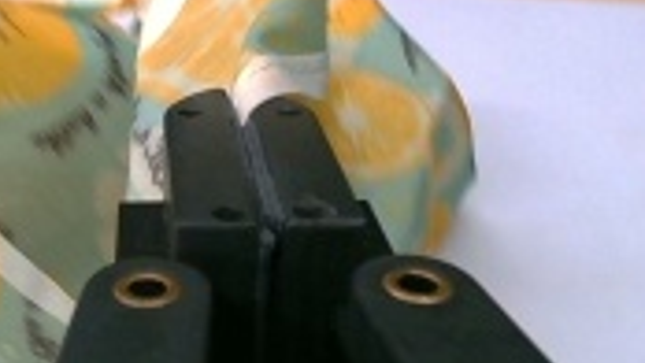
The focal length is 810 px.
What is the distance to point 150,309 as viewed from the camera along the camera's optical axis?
0.07 metres

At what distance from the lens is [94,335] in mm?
64

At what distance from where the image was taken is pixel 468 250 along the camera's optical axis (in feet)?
1.14

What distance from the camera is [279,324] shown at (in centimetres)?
8.3

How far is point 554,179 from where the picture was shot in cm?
37.1

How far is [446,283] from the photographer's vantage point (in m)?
0.08

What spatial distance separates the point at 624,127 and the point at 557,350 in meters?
0.12

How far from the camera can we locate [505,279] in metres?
0.34

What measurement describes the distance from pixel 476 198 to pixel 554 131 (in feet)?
0.18

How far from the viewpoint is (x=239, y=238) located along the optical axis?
80mm

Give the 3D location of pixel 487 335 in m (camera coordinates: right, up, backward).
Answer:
(0.013, -0.012, -0.070)

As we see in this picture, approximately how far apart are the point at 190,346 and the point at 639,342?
283mm

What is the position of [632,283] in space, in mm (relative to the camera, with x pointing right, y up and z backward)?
(113, -37, -335)

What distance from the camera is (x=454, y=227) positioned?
0.35 m

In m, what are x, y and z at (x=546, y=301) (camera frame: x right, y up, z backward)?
(0.081, -0.044, -0.329)
